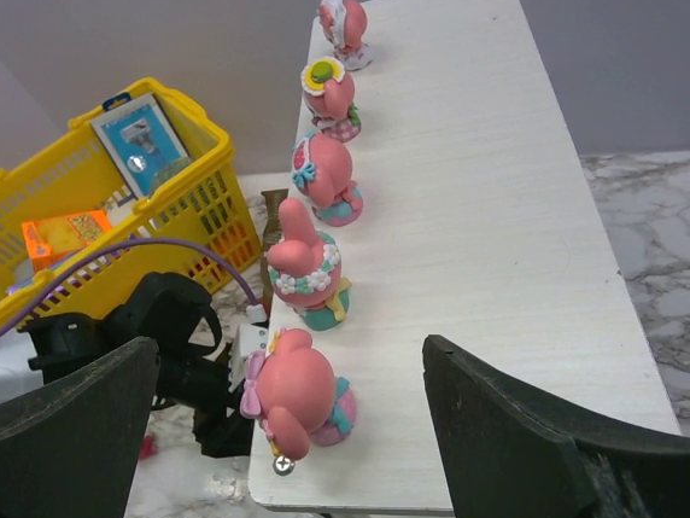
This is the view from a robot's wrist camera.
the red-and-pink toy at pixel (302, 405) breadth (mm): 41
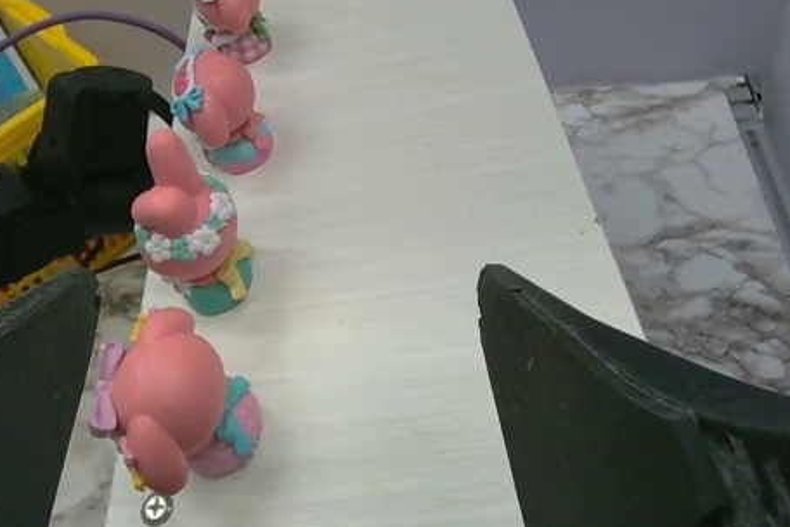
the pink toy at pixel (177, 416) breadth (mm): 40
